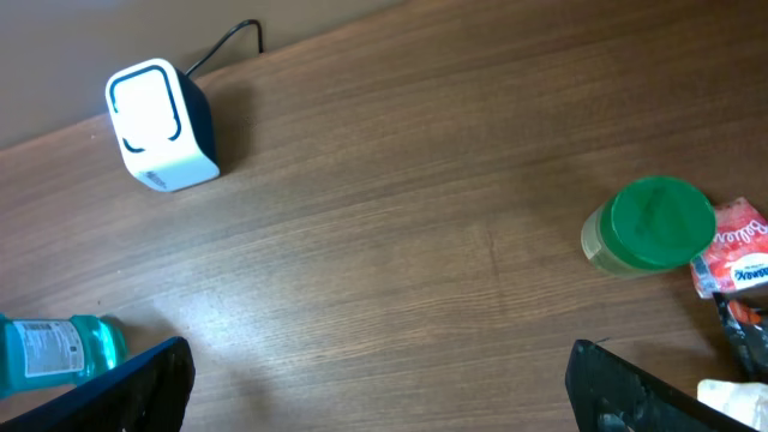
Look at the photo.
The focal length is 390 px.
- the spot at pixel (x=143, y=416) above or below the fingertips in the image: below
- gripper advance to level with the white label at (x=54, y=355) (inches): 8.2
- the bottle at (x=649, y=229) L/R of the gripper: right
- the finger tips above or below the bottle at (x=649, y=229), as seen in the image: below
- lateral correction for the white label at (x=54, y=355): left
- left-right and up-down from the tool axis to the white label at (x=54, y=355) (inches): left 12.5 / down 8.2
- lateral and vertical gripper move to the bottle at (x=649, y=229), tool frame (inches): right 7.5 / down 2.0
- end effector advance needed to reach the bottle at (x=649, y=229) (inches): 6.9
